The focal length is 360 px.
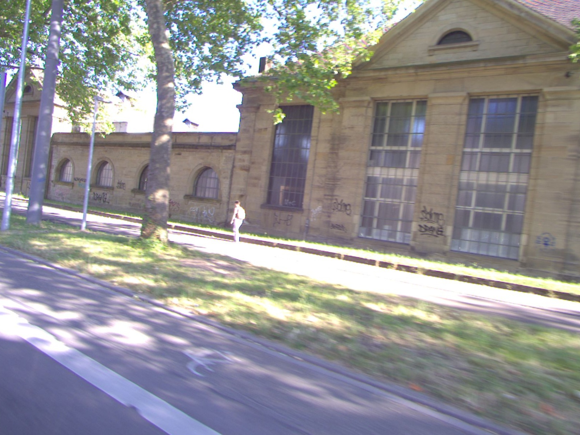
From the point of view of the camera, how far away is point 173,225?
18.1 m

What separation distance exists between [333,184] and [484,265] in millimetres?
7438

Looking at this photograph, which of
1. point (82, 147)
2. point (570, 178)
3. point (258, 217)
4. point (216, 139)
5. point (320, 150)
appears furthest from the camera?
point (82, 147)

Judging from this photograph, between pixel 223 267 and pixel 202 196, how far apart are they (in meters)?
14.3

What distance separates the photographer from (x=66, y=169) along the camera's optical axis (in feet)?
100

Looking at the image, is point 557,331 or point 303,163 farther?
point 303,163

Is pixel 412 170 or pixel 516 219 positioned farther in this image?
pixel 412 170

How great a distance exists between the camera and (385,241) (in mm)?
15937

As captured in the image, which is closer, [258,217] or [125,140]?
[258,217]

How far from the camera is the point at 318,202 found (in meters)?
17.8

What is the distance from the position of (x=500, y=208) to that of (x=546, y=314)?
22.7ft

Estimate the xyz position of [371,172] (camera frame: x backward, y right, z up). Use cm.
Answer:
(-1670, 382, 203)

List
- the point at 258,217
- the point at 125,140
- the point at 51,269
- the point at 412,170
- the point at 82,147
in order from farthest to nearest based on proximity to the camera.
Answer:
the point at 82,147 → the point at 125,140 → the point at 258,217 → the point at 412,170 → the point at 51,269

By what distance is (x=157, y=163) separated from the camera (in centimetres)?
1009

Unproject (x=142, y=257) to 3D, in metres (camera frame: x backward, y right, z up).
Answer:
(-8.85, -3.55, -0.95)

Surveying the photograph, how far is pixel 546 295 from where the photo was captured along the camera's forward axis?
9.78 metres

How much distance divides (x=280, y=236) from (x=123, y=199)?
13496 mm

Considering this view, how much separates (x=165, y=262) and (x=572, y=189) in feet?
44.8

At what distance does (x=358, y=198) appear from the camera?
16.5 metres

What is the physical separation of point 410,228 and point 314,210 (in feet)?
15.6

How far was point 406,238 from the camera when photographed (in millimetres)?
15536

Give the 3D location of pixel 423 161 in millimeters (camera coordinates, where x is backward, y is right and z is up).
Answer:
(-15005, 5690, 2276)

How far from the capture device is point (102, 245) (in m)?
9.94
